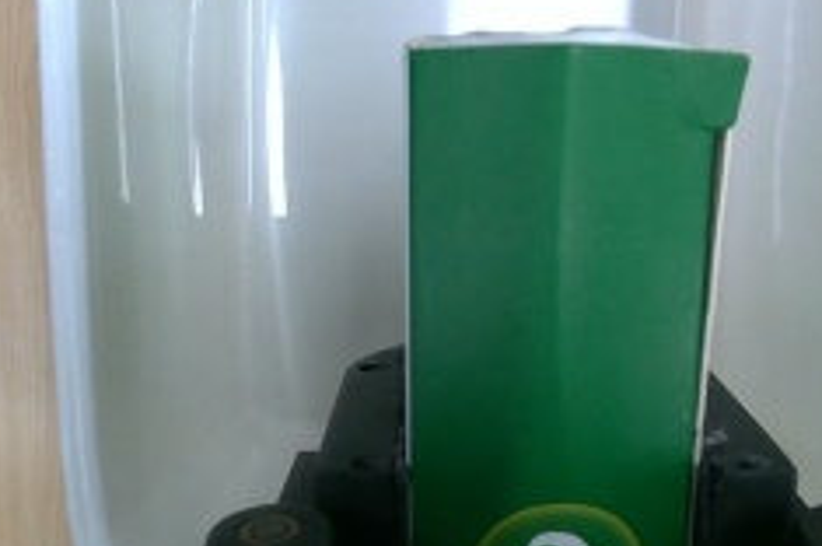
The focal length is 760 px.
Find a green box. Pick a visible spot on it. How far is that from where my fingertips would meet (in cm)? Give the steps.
Where the fingertips would meet: pixel (519, 429), depth ≈ 11.2 cm
Green box: pixel (568, 124), depth ≈ 6.6 cm
Forward = object depth - fingertip depth = 6.6 - 11.2 = -4.6 cm
Right of the fingertips ≈ 0.1 cm
Down from the fingertips ≈ -3.0 cm
Distance = √(forward² + right² + down²) = √((-4.6)² + 0.1² + (-3.0)²) = 5.5 cm
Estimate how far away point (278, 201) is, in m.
0.262
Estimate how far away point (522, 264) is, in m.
0.069
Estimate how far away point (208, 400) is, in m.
0.271
